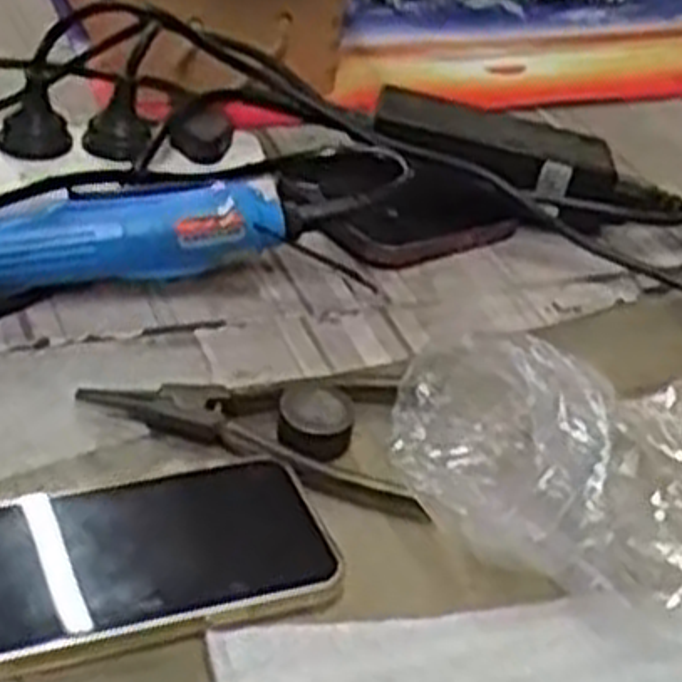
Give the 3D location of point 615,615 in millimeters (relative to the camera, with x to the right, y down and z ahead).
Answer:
(98, 98, 478)

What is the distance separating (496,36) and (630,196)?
0.25 metres

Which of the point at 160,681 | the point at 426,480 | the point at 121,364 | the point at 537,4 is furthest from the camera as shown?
the point at 537,4

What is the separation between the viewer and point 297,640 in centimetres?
44.8

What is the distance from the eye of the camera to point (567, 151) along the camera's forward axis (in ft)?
2.22

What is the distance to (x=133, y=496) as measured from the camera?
49.3 cm

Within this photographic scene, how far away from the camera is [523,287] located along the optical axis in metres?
0.65

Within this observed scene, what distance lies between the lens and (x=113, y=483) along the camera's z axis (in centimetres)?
50.2

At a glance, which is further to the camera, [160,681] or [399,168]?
[399,168]

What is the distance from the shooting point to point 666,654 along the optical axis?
46.9 centimetres

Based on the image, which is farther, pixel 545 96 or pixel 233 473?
pixel 545 96

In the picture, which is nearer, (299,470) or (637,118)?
(299,470)

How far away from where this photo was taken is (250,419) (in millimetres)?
541

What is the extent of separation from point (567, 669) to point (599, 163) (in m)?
0.30

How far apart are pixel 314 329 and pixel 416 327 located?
1.89 inches

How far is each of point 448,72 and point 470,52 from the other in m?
0.04

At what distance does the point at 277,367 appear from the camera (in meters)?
0.58

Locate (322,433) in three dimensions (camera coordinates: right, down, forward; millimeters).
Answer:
(-7, 37, 534)

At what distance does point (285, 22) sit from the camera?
0.74 metres

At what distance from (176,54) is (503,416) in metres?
0.30

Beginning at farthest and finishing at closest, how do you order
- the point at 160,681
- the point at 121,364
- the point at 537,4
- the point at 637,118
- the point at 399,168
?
1. the point at 537,4
2. the point at 637,118
3. the point at 399,168
4. the point at 121,364
5. the point at 160,681

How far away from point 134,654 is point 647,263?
34.7 centimetres

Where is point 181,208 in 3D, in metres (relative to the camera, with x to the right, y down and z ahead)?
(-0.069, -0.057, 0.579)
